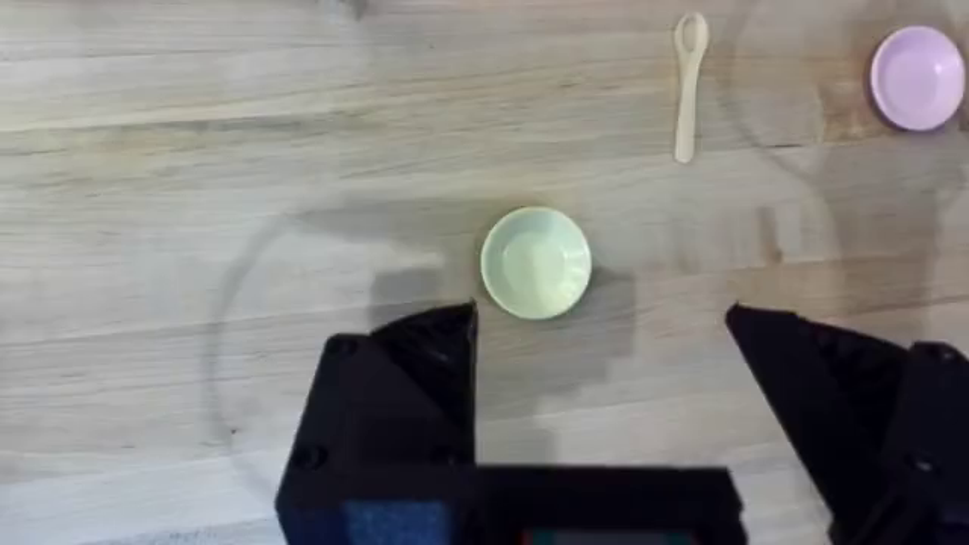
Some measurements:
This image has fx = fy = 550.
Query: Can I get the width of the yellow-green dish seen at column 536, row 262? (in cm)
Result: 8.2 centimetres.
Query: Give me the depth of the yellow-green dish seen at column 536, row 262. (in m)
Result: 0.398 metres.
